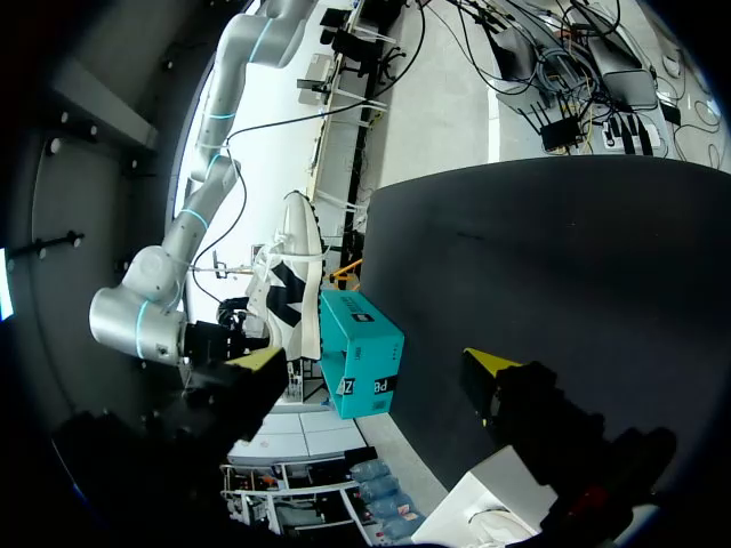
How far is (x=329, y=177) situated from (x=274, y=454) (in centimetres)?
379.6

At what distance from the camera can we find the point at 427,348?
0.522m

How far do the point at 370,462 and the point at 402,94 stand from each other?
420.6cm

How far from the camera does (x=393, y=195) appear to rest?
2.387 ft

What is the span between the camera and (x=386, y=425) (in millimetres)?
2208

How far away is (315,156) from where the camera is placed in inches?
104.37

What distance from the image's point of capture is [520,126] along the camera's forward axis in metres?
0.927

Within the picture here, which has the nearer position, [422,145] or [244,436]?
[244,436]

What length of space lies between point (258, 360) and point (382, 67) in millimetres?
3619

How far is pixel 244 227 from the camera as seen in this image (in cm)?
282.9

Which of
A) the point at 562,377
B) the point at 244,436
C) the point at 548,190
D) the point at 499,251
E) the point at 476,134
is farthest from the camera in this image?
the point at 476,134

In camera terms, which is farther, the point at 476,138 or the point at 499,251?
the point at 476,138

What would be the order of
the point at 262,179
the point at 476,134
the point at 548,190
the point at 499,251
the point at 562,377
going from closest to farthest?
the point at 562,377 → the point at 548,190 → the point at 499,251 → the point at 476,134 → the point at 262,179

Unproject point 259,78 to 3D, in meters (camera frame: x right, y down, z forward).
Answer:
(-1.621, -2.763, 2.391)

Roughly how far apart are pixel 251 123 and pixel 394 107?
1917 mm

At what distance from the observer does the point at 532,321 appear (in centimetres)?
28.7

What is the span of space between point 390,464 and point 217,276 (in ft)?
9.345

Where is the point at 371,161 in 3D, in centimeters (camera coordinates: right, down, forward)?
(0.5, -140.2, 295.0)

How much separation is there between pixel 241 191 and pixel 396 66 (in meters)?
2.631

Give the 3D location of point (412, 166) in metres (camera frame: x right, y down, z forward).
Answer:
(0.379, -0.933, 2.041)

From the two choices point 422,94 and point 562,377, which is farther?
point 422,94

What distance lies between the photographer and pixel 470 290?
1.370 ft

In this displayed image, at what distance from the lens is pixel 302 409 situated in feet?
9.908
